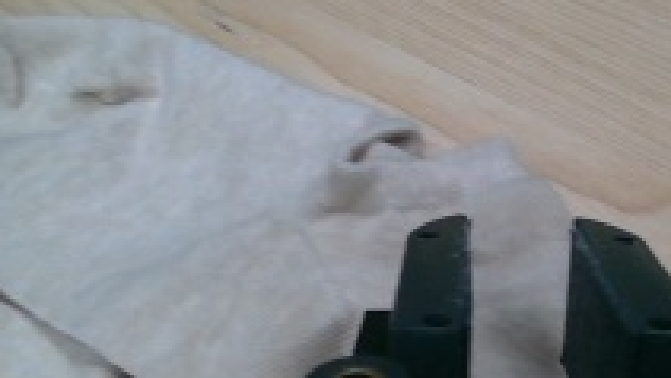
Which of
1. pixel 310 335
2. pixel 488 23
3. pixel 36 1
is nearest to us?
pixel 310 335

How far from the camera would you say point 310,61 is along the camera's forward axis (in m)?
0.199

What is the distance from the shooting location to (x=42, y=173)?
0.595 feet

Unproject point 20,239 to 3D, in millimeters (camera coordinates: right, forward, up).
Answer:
(-69, 169, -12)

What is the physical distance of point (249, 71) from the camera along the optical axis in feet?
0.620

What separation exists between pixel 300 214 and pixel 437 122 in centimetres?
4.7

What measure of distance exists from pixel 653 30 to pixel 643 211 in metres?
0.067

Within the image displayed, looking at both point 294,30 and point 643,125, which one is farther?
point 294,30

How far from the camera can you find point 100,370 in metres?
0.146

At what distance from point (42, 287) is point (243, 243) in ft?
0.155

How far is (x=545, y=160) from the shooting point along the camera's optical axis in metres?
0.164

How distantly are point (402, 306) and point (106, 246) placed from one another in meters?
0.101

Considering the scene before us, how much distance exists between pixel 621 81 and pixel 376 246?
0.282 ft

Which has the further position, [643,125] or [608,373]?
[643,125]

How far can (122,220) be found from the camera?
0.550 feet

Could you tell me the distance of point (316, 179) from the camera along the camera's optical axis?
0.162 m

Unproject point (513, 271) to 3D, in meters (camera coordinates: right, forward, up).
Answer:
(0.032, 0.121, -0.015)

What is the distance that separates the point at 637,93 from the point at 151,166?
0.406 ft

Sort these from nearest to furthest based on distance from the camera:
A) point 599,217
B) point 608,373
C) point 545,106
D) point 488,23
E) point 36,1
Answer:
point 608,373
point 599,217
point 545,106
point 488,23
point 36,1

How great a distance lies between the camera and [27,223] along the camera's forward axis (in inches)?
6.77

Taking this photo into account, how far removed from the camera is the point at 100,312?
0.148 m

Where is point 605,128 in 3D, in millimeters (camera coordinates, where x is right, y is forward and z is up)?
(68, 167, 16)

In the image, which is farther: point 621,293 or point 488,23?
point 488,23
